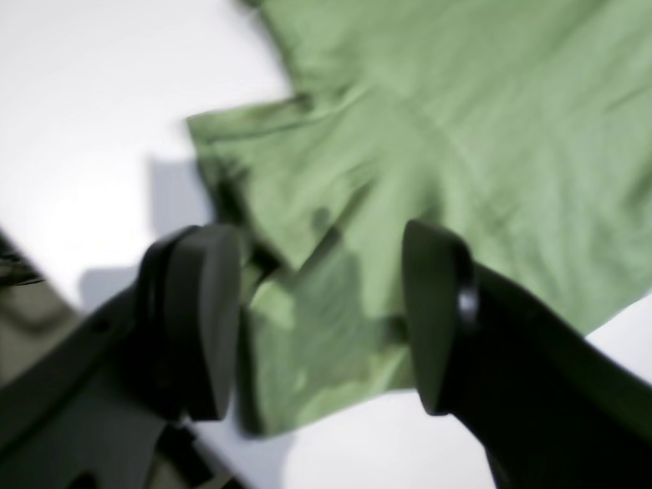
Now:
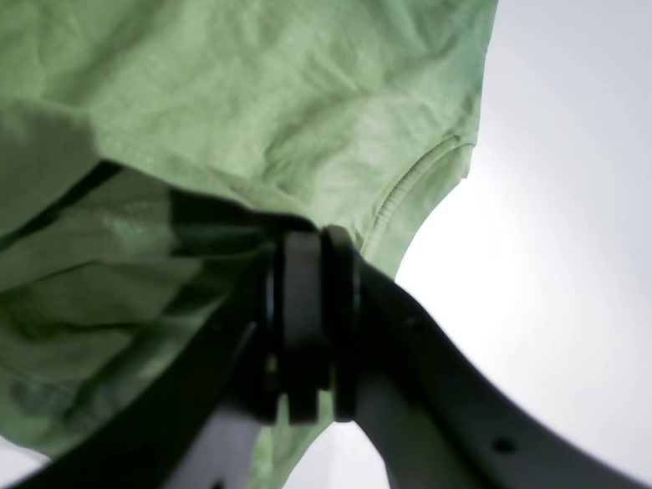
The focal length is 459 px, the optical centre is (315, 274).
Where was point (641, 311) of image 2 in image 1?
out of view
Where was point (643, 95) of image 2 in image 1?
out of view
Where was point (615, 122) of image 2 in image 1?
out of view
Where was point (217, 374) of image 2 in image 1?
on the gripper
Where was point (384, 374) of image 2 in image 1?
on the gripper
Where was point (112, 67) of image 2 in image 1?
out of view
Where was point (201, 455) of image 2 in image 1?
on the gripper
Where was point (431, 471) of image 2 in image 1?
on the gripper
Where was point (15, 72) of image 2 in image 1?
out of view
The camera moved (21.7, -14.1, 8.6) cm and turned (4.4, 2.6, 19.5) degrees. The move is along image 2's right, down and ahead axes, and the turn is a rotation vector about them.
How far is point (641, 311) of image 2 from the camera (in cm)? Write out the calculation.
Same point in image 1: out of view, so can't triangulate
Depth by eye ≈ 37.5 cm
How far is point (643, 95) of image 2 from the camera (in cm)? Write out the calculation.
Same point in image 1: out of view, so can't triangulate
Depth by eye ≈ 40.1 cm
